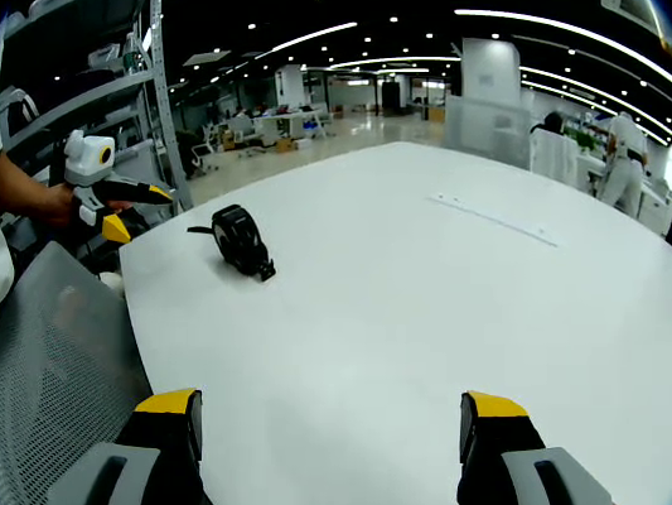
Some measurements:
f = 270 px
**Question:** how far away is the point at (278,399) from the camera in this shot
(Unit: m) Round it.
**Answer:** 0.19 m.

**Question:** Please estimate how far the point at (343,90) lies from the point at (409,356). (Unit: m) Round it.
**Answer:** 6.57 m.

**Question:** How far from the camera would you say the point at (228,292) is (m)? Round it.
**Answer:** 0.33 m.

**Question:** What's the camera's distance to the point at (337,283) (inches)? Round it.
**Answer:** 13 in.

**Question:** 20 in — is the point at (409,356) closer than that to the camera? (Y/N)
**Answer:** Y.

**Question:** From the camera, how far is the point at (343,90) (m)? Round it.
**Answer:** 5.48 m.

